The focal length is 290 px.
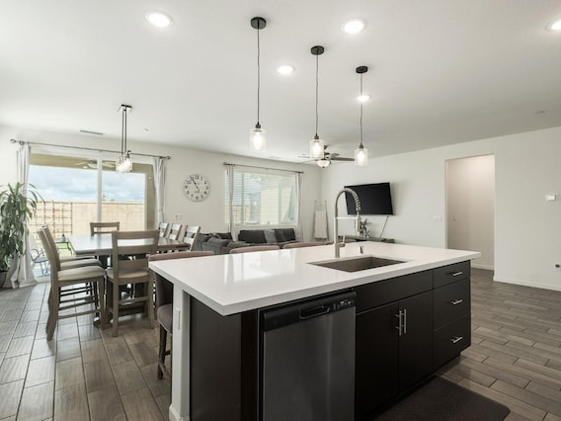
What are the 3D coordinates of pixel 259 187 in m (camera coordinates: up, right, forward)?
(0.61, -0.57, 7.65)

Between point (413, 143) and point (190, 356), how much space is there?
19.0 ft

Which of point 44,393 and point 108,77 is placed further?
point 108,77

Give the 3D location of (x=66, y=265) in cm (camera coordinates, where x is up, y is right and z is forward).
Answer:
(-66, -256, 338)

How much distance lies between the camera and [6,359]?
7.67 ft

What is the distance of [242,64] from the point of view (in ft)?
8.86

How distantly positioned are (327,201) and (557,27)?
264 inches

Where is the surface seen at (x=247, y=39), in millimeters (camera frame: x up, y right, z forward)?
(1357, -266, 2305)

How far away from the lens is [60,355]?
95.9 inches

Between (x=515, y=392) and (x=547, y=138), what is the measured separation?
181 inches

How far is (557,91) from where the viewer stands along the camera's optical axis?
3424 millimetres

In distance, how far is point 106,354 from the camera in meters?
2.48

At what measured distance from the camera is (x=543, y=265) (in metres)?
5.00

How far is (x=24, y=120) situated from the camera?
167 inches

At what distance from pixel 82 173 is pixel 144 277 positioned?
350 centimetres

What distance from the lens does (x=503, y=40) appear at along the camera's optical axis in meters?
2.38

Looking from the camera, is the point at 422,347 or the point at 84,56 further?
the point at 84,56

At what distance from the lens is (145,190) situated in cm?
593

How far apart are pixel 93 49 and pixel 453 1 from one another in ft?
9.01

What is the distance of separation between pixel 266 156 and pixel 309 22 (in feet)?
17.2

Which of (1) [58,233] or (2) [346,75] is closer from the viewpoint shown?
(2) [346,75]

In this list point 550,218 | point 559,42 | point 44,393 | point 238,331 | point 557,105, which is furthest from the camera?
point 550,218

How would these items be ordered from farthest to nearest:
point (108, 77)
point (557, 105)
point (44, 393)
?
point (557, 105) → point (108, 77) → point (44, 393)
